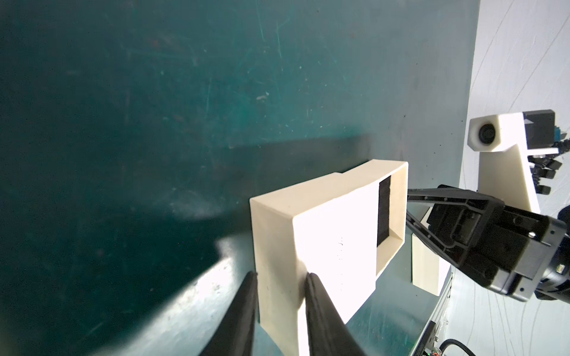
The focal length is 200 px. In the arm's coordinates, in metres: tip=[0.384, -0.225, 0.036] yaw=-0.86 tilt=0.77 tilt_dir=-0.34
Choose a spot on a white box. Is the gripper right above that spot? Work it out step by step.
White box: pixel (315, 219)
Spot straight below the gripper: (282, 284)
Error right in the picture ~ 0.013 m
Error up in the picture ~ 0.029 m
Picture right, in the arm's axes = (cos(yaw), sin(yaw)) = (cos(-0.86), sin(-0.86)) = (0.652, -0.758)
Picture up, in the arm's axes = (-sin(yaw), cos(yaw)) = (0.758, 0.652)
Move = error right * picture right + error up * picture up = 0.013 * (0.652, -0.758) + 0.029 * (0.758, 0.652) = (0.030, 0.009) m
Goal = tip + move = (0.384, -0.225) + (0.030, 0.009) = (0.414, -0.216) m
Distance to move = sqrt(0.030**2 + 0.009**2) = 0.031 m
Lined up (within 0.02 m)? 0.031 >= 0.02, so no
